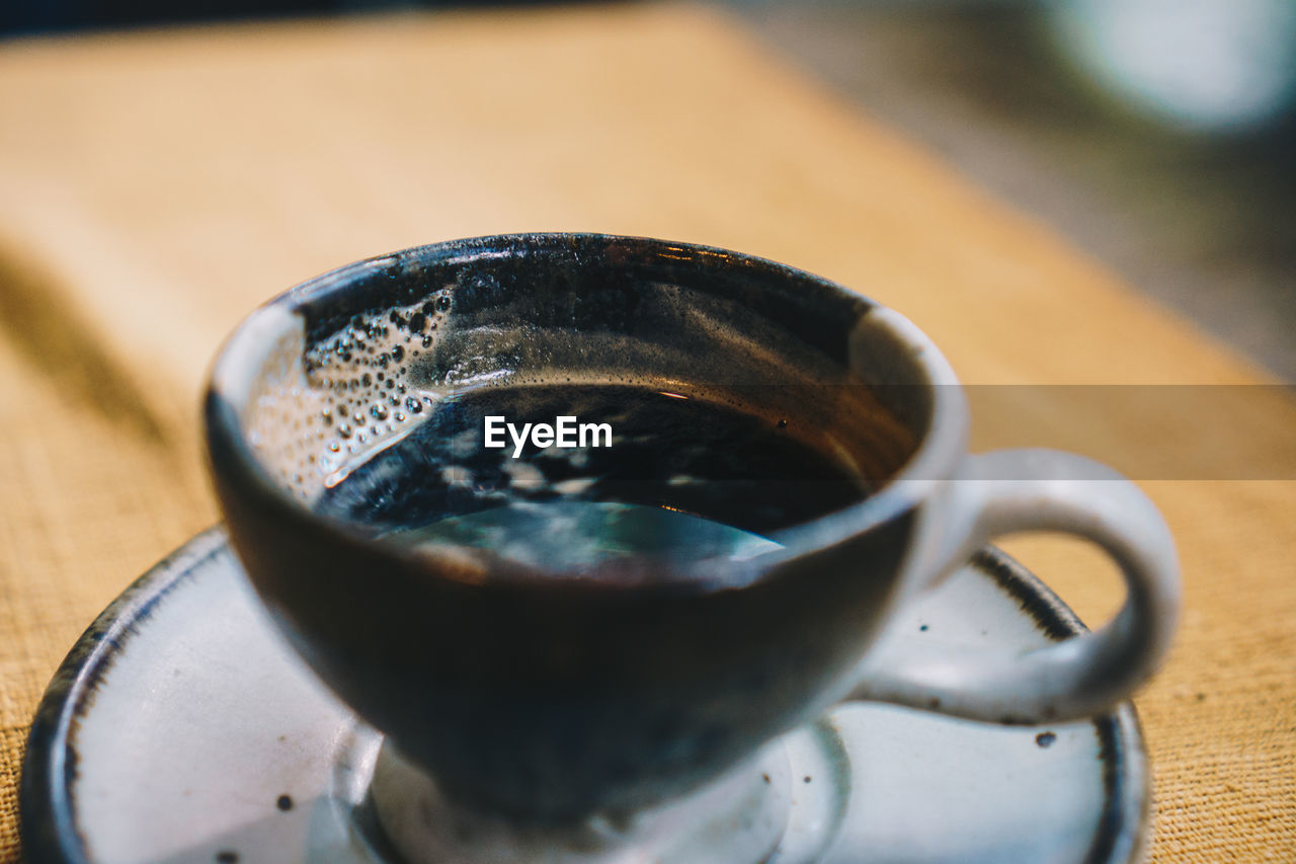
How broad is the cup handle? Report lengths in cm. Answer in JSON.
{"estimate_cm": 3.1}
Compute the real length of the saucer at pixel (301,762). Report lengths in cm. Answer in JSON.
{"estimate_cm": 14.3}
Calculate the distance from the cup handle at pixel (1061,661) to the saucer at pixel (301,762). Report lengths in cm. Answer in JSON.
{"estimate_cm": 9.8}
